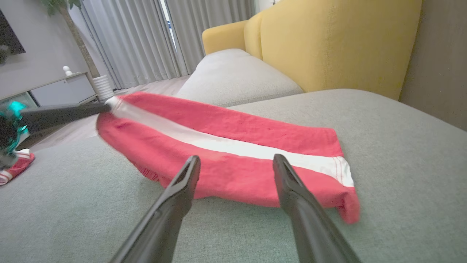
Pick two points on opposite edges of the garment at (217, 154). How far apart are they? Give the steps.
Real size ≈ 30.4 cm
Edges: (97, 130), (352, 181)
Size in pixels = √((352 - 97)² + (181 - 130)²) = 260 px
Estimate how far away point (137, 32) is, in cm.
315.9
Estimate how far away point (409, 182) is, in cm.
19.4
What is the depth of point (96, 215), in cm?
22.6
